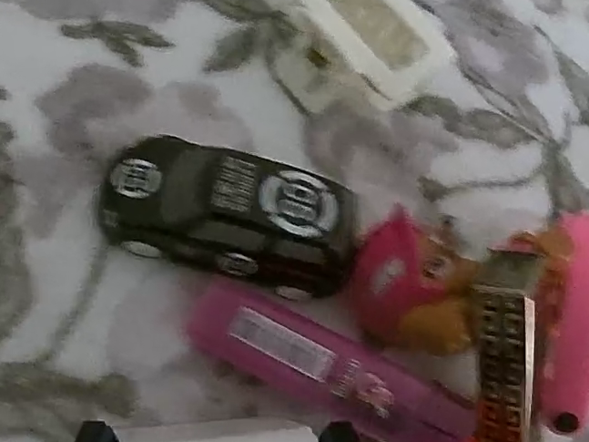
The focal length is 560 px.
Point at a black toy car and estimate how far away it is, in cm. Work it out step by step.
Pixel: (261, 221)
Endpoints: (106, 179), (355, 250)
Apparent span = √((355 - 106)² + (250 - 179)²) = 259 px
Actual span ≈ 7.0 cm
Distance = focal length · actual span / apparent span = 560 · 7.0 / 259 = 15.1 cm
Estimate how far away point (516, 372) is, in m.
0.12
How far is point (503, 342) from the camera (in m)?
0.12
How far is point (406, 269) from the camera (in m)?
0.14
